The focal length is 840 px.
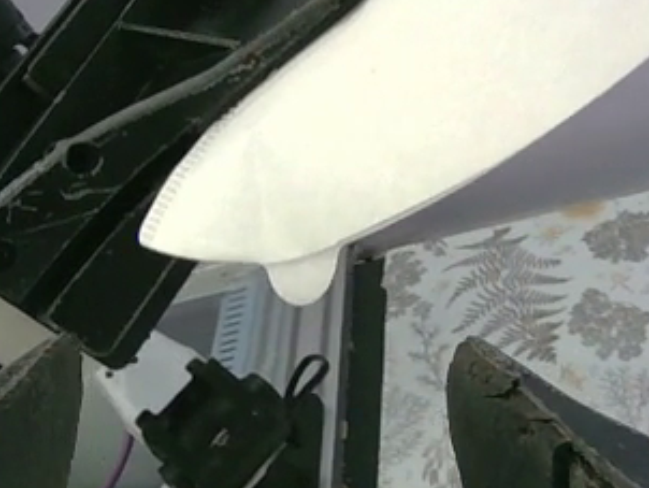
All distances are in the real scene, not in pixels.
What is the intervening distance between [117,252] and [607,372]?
475 millimetres

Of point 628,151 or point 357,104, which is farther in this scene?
point 628,151

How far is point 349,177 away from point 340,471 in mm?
521

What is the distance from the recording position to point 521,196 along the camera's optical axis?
2.640ft

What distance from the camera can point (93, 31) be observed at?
222 millimetres

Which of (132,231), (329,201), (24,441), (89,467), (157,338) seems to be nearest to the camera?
(24,441)

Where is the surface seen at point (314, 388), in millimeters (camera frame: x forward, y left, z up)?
(685, 8, -117)

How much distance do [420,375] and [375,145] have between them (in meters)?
0.54

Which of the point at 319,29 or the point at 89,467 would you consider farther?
the point at 89,467

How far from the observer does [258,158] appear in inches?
6.49

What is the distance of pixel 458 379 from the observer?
0.14 m

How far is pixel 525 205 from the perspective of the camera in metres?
0.81

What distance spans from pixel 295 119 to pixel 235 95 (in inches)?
1.04

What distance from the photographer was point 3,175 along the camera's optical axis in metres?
0.21

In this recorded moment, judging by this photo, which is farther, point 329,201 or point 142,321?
point 142,321

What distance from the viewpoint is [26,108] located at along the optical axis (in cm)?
22.7

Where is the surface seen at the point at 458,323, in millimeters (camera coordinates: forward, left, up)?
(689, -108, -65)

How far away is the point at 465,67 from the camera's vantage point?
137 millimetres

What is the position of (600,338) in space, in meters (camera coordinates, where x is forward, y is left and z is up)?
(0.628, -0.201, -0.069)

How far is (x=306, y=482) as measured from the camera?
24.31 inches

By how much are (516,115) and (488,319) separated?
568 millimetres

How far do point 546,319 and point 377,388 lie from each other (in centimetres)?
14.2

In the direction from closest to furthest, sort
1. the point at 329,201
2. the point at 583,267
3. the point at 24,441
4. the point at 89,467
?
the point at 24,441, the point at 329,201, the point at 583,267, the point at 89,467
